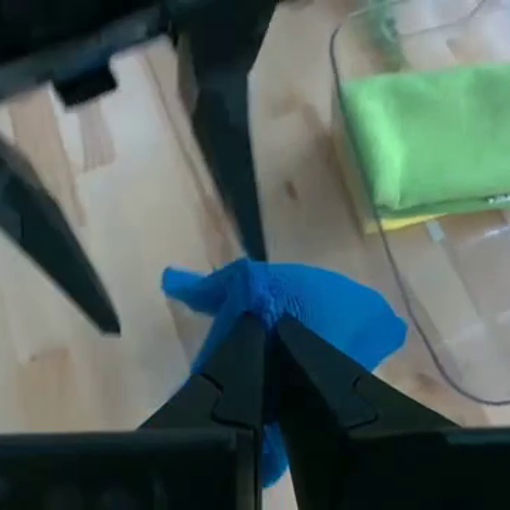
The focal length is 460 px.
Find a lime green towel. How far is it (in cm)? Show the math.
Location: (463, 146)
Edges: (456, 67), (470, 209)
Span in the image = √((470 − 456)² + (209 − 67)²) = 143 px
Real span ≈ 10.3 cm
Distance = focal length × real span / span in the image = 460 × 10.3 / 143 = 33.1 cm
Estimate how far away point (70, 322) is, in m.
0.376
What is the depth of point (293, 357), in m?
0.083
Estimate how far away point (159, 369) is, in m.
0.361
